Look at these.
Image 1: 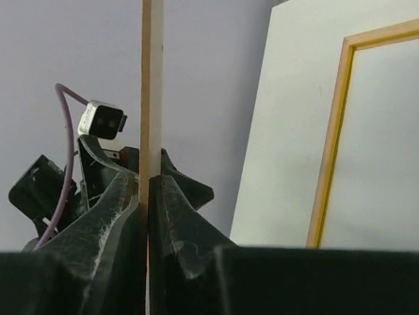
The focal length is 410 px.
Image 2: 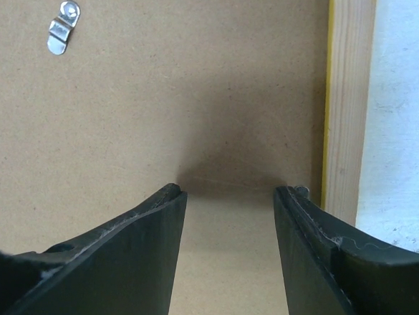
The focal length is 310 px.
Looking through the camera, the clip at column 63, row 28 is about 5.3 inches away.
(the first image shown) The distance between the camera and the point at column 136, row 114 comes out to 31.0 inches.
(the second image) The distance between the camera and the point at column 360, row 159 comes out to 5.3 inches.
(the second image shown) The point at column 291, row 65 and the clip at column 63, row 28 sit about 3.8 inches from each other.
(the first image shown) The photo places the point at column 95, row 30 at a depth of 29.2 inches.
